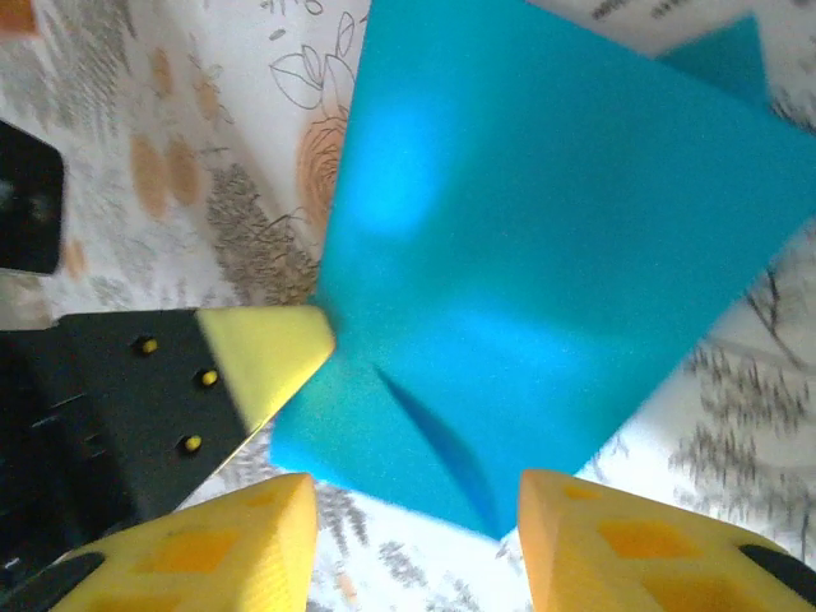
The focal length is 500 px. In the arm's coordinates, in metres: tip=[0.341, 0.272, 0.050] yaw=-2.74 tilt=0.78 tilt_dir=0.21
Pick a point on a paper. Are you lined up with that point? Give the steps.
Paper: pixel (536, 241)
Spot straight below the gripper: (522, 421)
Error right in the image: about 0.002 m
Error up in the image: about 0.044 m
Image right, in the arm's axes = (cos(yaw), sin(yaw)) = (cos(-2.74), sin(-2.74)) = (-0.920, -0.391)
Image up, in the arm's axes = (-sin(yaw), cos(yaw)) = (0.391, -0.920)
Move = error right * image right + error up * image up = 0.002 * (-0.920, -0.391) + 0.044 * (0.391, -0.920) = (0.015, -0.041) m
Target = tip + move = (0.341, 0.272) + (0.015, -0.041) = (0.356, 0.231) m
Distance to move = sqrt(0.015^2 + (-0.041)^2) = 0.044 m
Lined up (within 0.02 m)? 0.044 >= 0.02, so no
